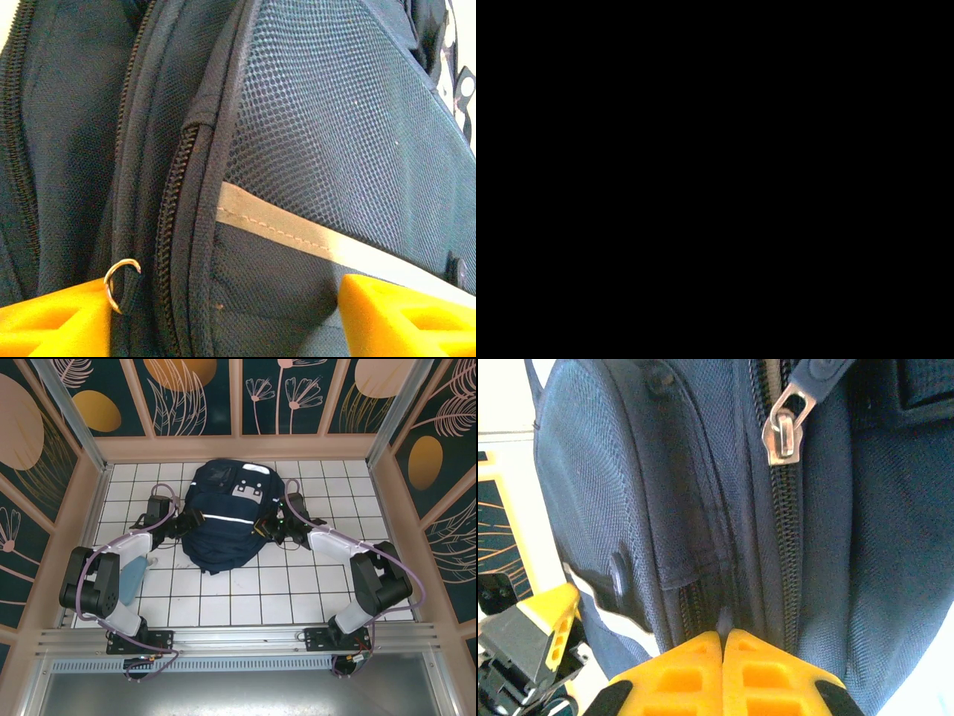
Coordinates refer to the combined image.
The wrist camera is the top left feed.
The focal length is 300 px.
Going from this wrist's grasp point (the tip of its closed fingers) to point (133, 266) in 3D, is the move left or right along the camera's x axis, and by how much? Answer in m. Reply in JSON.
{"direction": "left", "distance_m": 0.029}

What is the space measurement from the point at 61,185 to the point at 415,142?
0.141 m

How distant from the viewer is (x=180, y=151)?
0.078m

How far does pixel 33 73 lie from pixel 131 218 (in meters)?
0.059

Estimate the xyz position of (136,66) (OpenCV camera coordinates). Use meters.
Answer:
(-0.029, -0.032, 0.084)

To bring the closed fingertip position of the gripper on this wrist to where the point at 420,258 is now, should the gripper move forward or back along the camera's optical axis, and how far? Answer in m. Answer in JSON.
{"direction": "forward", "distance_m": 0.035}

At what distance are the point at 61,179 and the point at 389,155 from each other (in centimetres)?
11.8

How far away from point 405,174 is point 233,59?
0.090m

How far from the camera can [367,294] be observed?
0.249ft

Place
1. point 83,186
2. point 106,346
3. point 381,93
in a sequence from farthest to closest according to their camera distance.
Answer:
point 381,93
point 83,186
point 106,346

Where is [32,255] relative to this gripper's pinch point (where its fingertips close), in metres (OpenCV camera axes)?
(-0.069, -0.009, 0.003)

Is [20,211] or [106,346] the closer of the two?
[106,346]

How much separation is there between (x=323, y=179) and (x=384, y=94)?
0.050 m

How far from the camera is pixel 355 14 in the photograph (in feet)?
0.345

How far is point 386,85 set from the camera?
116 mm

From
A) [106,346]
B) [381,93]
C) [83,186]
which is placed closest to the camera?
[106,346]

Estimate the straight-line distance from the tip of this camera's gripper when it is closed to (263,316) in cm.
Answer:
1.3

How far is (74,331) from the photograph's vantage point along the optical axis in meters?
0.060

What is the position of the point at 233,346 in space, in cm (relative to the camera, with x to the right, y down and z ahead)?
(-0.1, 4.4, 7.8)

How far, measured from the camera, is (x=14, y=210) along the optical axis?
9.4cm

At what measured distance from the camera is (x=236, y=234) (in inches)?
3.14

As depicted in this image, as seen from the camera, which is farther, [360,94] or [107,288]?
[360,94]

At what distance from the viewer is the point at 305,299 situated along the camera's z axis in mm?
91

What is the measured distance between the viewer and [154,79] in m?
0.083

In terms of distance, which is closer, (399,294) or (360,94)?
(399,294)

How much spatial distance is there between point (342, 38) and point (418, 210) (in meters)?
0.081

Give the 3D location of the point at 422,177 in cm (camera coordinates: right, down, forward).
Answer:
(8.5, -0.1, 13.4)
